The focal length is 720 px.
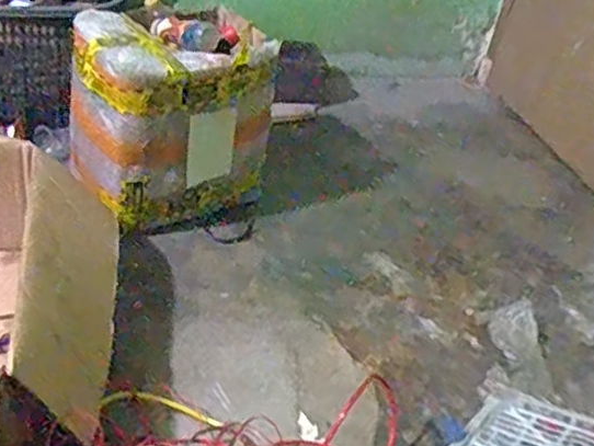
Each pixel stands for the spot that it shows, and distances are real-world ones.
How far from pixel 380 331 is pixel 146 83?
1.816ft

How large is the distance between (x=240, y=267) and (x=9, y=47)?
607 mm

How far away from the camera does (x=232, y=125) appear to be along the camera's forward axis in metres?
1.26

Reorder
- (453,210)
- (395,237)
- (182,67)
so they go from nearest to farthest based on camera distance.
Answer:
(182,67), (395,237), (453,210)

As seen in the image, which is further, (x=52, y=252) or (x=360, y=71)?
(x=360, y=71)

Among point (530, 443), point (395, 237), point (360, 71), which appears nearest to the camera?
point (530, 443)

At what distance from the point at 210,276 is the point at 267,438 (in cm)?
39.7

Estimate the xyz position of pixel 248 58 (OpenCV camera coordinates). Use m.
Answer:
(-0.082, -0.276, 1.191)

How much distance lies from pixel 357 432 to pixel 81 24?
2.565 ft

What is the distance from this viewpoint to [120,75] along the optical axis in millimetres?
1096

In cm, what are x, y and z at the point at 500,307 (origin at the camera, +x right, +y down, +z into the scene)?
(34.7, 14.4, 129.9)

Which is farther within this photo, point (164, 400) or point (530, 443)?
point (164, 400)

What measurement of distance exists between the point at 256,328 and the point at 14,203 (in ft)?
1.47

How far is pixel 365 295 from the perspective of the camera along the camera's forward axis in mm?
1267

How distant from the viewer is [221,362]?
1.12 m

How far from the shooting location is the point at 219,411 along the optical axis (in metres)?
1.04

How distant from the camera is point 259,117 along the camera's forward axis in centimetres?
129.4

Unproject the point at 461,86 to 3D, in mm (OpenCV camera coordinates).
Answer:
(448, -377, 2015)

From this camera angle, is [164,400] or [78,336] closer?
[78,336]

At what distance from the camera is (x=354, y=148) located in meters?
1.71

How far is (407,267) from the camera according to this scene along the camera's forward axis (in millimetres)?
1354

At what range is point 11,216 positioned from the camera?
1.15 metres

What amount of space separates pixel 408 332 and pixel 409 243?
0.824ft
